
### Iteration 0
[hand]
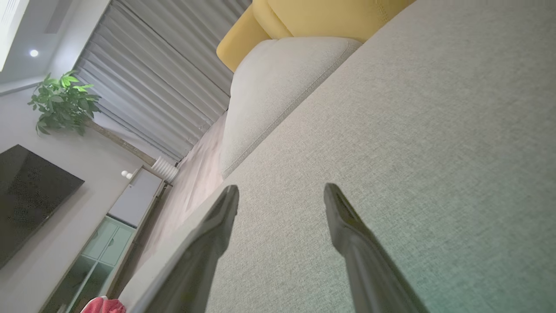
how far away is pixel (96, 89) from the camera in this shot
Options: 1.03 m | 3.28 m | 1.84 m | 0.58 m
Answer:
3.28 m
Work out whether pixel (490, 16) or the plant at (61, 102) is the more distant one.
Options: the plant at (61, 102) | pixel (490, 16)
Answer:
the plant at (61, 102)
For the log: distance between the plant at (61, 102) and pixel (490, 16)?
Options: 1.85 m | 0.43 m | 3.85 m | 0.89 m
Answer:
3.85 m

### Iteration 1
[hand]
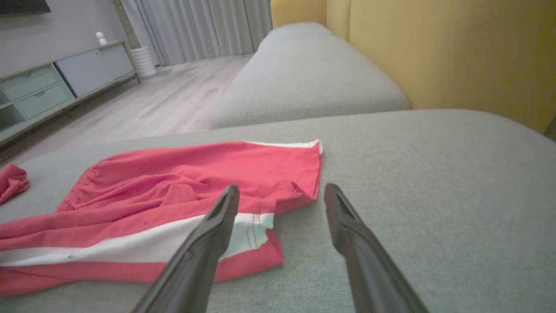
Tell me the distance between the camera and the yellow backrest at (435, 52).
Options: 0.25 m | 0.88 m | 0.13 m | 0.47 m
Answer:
0.47 m
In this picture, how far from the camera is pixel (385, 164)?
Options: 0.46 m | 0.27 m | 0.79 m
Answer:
0.27 m

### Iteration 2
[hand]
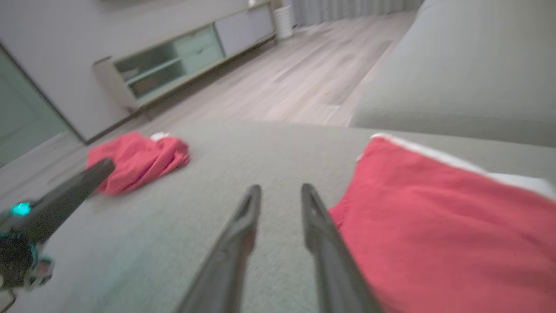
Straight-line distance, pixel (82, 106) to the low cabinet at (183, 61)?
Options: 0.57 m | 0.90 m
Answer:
0.90 m
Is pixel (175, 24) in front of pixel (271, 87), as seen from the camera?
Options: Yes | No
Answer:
No
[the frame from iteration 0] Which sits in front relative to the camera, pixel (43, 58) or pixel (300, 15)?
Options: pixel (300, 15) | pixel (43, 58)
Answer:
pixel (300, 15)
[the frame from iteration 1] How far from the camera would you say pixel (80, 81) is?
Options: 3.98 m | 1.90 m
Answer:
1.90 m
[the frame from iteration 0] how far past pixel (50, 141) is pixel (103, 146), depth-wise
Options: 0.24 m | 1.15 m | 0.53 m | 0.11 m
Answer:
0.53 m
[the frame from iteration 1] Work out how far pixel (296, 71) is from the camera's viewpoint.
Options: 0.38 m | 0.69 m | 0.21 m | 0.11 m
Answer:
0.69 m
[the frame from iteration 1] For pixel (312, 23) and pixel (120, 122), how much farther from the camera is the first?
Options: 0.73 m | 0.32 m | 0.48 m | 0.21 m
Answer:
0.48 m
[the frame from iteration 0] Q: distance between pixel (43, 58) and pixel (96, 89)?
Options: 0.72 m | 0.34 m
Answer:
0.72 m
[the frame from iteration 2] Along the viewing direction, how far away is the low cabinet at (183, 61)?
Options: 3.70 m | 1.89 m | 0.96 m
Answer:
1.89 m
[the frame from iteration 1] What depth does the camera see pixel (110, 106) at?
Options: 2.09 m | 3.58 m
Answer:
2.09 m
